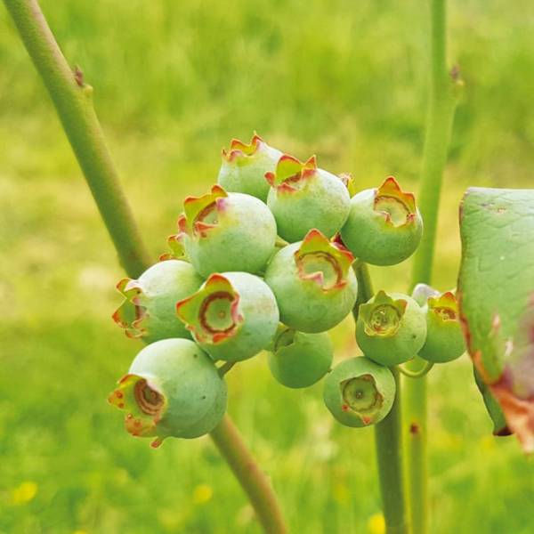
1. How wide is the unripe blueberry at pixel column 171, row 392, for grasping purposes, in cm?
1.2 cm
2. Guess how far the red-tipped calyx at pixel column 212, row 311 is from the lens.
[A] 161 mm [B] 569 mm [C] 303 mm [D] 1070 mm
A
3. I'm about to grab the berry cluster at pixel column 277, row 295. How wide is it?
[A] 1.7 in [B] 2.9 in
A
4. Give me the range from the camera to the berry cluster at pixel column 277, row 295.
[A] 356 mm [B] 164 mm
B
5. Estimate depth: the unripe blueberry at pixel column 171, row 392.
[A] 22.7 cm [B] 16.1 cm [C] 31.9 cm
B
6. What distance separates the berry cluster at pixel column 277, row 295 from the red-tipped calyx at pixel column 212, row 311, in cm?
0.9 cm
